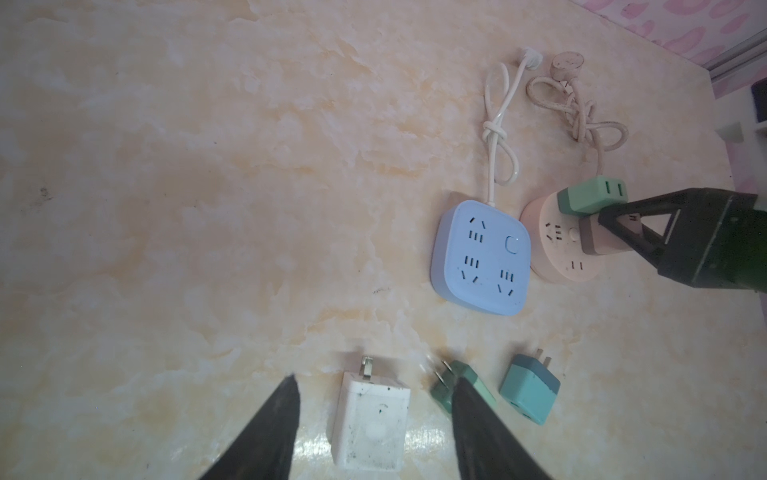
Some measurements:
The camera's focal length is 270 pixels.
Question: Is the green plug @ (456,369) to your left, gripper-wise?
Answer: no

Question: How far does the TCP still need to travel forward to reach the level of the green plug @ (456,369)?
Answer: 0.113 m

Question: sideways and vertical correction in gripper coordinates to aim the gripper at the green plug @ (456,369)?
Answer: 0.081 m right / 0.128 m down

